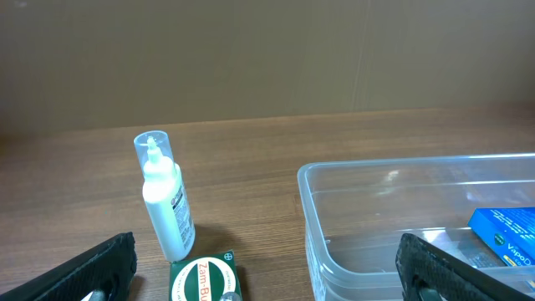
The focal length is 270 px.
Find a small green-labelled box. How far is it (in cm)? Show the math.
Location: (203, 277)
Edge pixels: (169, 286), (237, 274)
Size in the image = sqrt((237 - 169)**2 + (286 - 274)**2) = 69 px
Real size ~ 6.0 cm
Distance = focal length * real size / size in the image = 270 * 6.0 / 69 = 23.5 cm
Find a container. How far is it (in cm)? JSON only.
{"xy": [374, 200], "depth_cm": 29.2}
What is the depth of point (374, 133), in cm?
54.4
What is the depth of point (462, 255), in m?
0.29
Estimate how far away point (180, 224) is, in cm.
27.2
